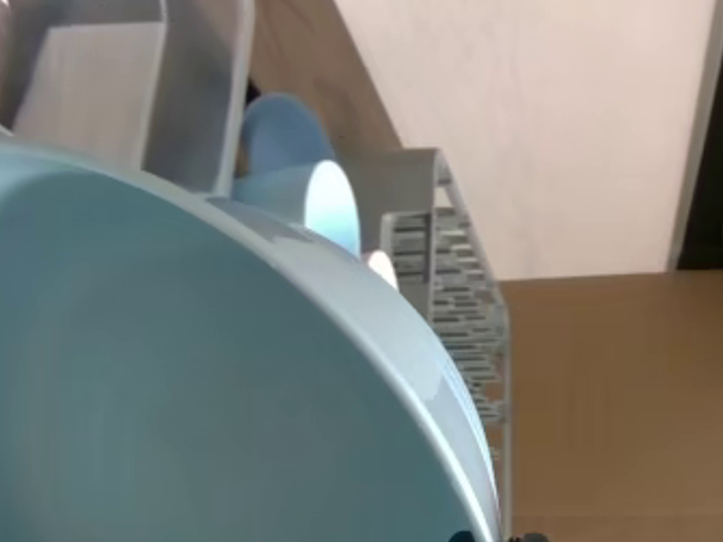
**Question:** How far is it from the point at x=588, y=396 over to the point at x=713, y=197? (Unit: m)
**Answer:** Best guess: 0.365 m.

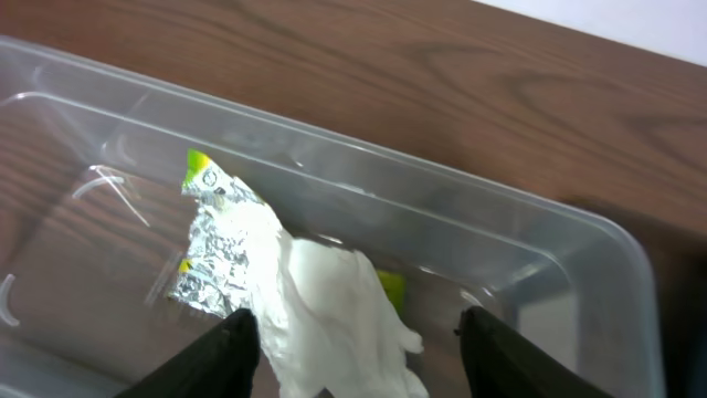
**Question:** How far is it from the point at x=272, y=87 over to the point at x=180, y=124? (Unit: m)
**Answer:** Best guess: 0.130 m.

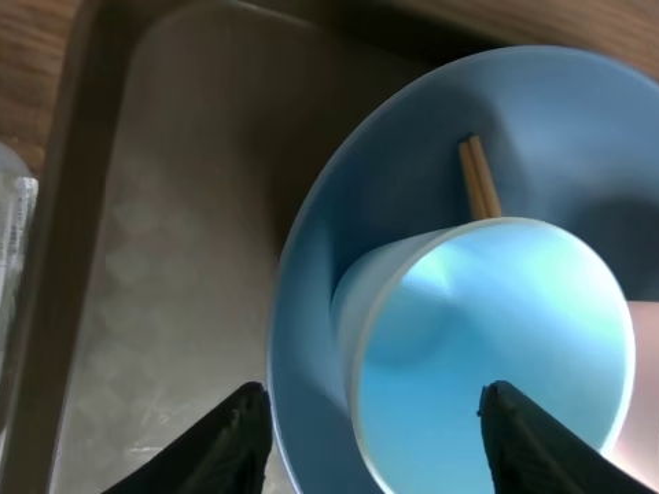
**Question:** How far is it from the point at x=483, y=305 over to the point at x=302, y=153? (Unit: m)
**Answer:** Best guess: 0.092 m.

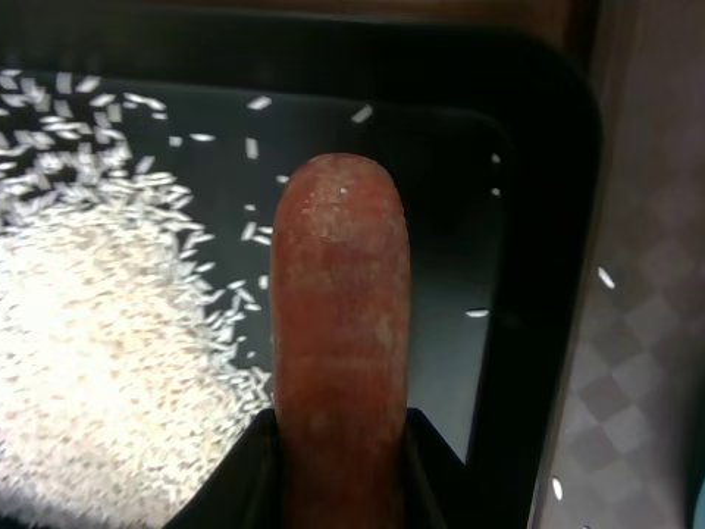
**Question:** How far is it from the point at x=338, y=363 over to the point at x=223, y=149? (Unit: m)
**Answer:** Best guess: 0.100 m.

